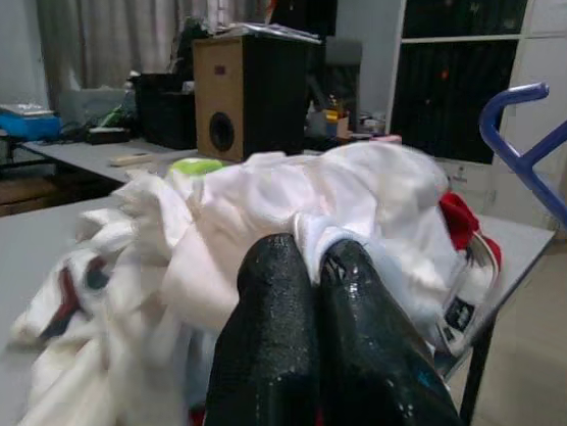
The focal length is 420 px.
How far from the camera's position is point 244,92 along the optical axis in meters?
1.110

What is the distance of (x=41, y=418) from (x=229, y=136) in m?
1.010

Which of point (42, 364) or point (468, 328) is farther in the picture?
point (468, 328)

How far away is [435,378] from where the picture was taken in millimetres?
61

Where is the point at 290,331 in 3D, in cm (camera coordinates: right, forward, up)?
(0.1, 6.3, -1.8)

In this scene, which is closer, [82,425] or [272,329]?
[272,329]

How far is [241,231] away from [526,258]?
0.600 m

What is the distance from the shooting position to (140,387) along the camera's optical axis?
248 millimetres

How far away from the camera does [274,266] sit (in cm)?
7.6

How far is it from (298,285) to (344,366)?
1.7 cm

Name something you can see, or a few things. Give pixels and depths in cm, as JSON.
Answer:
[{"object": "speaker", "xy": [242, 91], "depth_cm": 110.9}]

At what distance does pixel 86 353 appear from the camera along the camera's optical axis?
269mm

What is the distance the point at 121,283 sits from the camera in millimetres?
279

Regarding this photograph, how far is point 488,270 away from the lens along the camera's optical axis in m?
0.471

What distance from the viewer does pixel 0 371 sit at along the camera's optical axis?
33.4 cm

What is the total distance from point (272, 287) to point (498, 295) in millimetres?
500

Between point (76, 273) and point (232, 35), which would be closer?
point (76, 273)

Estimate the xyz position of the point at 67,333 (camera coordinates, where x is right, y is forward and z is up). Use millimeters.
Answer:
(-161, 303, -90)
